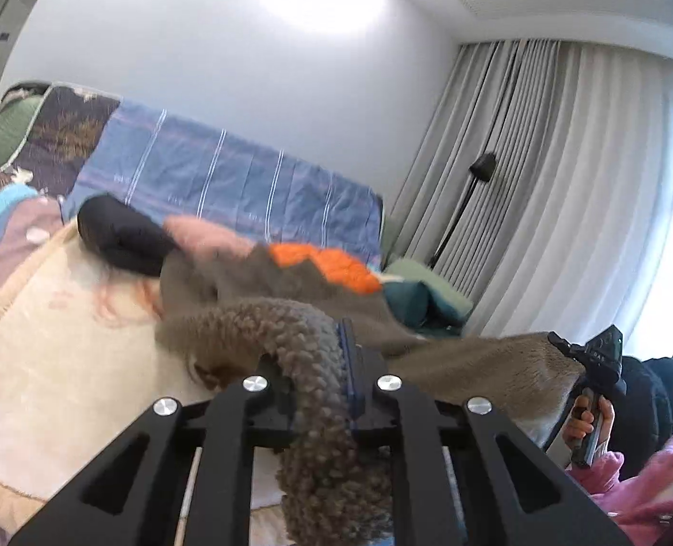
<question>How far does the camera sit from the point at (528, 326)? No need to be exact. Answer in a sentence.</question>
<answer>It's 4 feet away.</answer>
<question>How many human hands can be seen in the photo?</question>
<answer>One hand</answer>
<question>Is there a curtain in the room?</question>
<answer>Yes, there is</answer>
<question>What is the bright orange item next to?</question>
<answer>The bright orange item is next to a pink item, in front of the striped blue fabric.</answer>
<question>Can you tell how far the point at (326, 242) is from the camera? No need to be exact. Answer in a sentence.</question>
<answer>I'd estimate 5 feet.</answer>
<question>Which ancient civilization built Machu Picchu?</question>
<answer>The Inca</answer>
